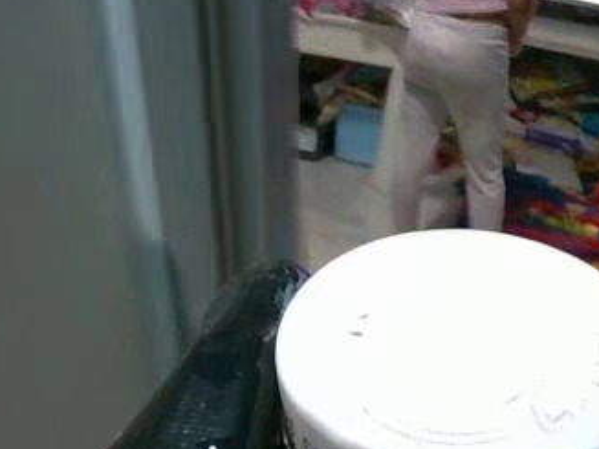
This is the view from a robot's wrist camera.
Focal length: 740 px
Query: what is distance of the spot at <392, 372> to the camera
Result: Roughly 6.3 cm from the viewpoint.
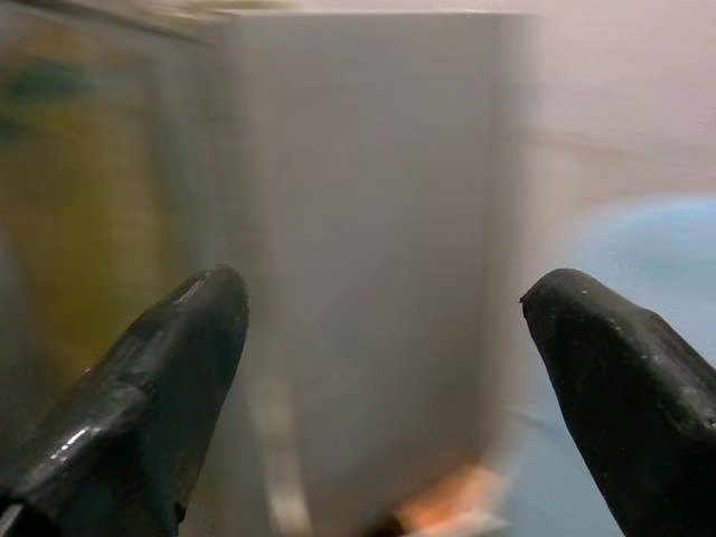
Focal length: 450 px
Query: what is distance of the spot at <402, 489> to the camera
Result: Roughly 82.6 cm from the viewpoint.
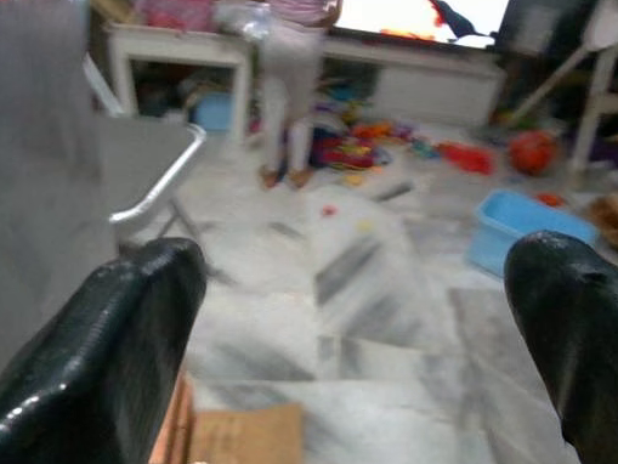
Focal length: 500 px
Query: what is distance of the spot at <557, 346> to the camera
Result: Roughly 8.0 cm from the viewpoint.
